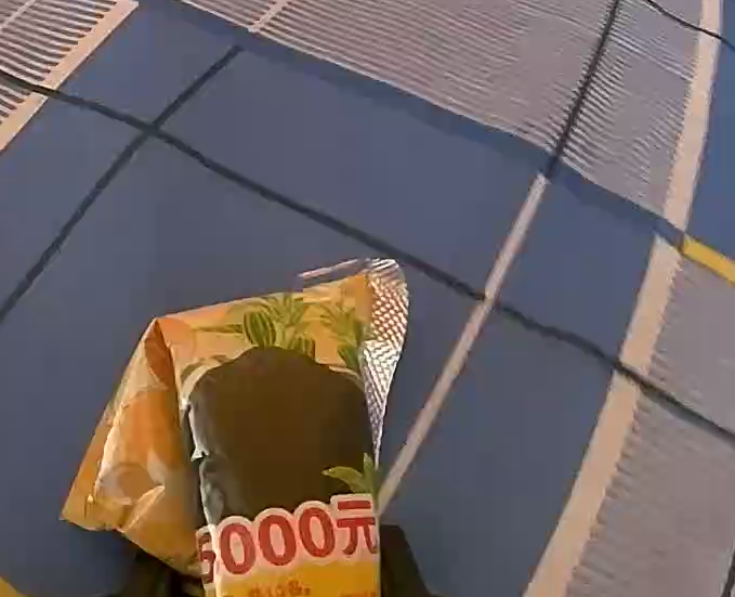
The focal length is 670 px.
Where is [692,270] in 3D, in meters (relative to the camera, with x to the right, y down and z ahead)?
(0.086, -0.009, 0.161)

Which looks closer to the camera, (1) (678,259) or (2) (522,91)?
(1) (678,259)

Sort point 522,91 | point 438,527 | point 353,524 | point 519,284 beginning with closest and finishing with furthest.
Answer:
1. point 353,524
2. point 438,527
3. point 519,284
4. point 522,91

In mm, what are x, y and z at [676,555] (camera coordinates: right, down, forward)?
(68, 52, 124)

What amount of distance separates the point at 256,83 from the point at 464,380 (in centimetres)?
9.8

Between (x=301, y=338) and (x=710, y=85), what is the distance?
0.178m

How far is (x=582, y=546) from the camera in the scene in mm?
123

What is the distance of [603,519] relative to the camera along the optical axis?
0.415 ft

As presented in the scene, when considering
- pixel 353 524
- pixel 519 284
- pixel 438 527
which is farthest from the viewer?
pixel 519 284

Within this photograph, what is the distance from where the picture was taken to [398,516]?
12.3 cm

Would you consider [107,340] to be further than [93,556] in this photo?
Yes

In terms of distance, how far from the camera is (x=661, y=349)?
149 millimetres

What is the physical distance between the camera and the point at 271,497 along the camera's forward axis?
93 mm

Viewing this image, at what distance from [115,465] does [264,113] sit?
0.343 feet

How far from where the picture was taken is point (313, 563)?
0.089 metres

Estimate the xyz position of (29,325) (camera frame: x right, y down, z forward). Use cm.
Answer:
(-7.3, 0.5, 13.2)

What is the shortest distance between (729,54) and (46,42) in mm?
236

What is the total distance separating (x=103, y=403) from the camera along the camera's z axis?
126mm

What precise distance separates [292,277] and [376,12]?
10.1cm

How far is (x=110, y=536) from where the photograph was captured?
0.113 meters

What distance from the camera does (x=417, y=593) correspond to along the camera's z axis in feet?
0.308

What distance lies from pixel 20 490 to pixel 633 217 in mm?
160
